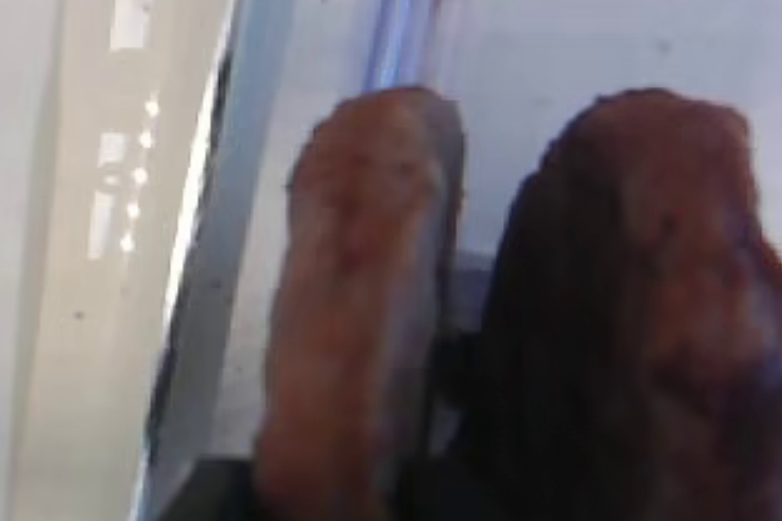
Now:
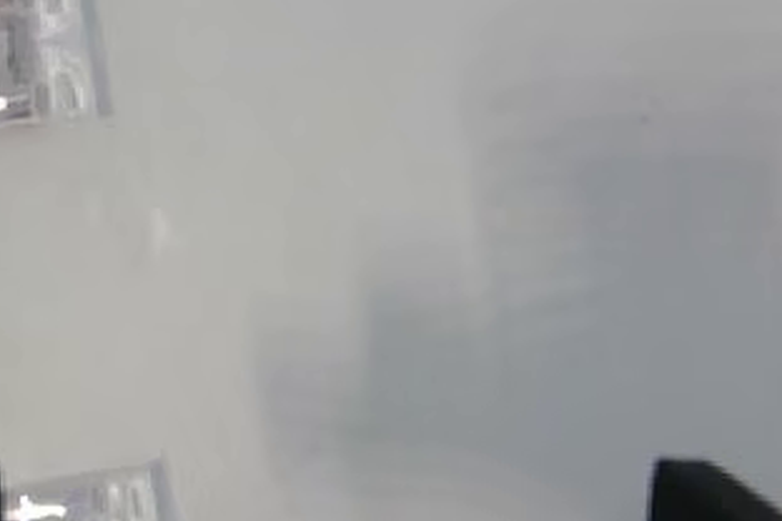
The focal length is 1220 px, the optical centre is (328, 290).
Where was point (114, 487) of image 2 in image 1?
out of view
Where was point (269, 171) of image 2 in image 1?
out of view
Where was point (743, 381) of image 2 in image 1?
out of view
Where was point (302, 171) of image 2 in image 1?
out of view
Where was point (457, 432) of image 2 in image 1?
out of view
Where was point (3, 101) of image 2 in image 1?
out of view
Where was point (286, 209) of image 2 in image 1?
out of view
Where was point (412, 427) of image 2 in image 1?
out of view
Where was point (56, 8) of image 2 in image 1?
out of view
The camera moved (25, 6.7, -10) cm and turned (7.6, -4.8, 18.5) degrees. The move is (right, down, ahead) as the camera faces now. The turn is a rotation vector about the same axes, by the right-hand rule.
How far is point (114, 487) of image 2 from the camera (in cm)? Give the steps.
In image 1: out of view, so can't triangulate
Depth ~ 29.7 cm
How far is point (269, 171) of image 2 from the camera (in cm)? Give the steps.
In image 1: out of view, so can't triangulate
Depth ~ 29.7 cm
